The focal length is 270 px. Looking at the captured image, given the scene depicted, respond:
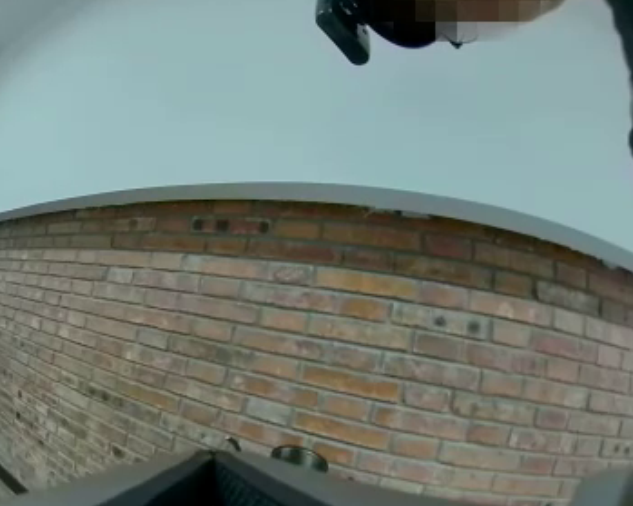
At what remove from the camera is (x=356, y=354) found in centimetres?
61.5

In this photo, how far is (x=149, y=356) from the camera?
62.0 centimetres

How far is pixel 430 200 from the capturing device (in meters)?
0.58

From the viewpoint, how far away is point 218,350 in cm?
62.3

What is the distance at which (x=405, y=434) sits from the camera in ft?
1.84

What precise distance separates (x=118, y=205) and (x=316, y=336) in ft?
2.46

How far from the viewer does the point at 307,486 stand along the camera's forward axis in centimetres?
6.6

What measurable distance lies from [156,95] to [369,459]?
111.1 cm

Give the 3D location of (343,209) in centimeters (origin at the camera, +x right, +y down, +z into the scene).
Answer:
(6.6, -10.5, 70.8)

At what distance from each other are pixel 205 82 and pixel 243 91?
0.13 metres

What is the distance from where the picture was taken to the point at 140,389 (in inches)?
23.33

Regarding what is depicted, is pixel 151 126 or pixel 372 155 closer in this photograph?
pixel 372 155

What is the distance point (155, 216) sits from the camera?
0.74m

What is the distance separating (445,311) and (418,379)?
0.16 meters

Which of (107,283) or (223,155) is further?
(107,283)

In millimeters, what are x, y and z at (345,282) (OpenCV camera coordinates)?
(68, 66, 662)

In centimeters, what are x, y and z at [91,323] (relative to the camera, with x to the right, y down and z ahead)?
(-70.3, 20.0, 65.2)

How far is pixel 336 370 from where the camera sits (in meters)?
0.61

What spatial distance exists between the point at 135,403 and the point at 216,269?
1.545 ft

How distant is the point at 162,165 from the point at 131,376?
1.974 feet

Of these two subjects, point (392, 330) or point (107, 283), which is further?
point (107, 283)
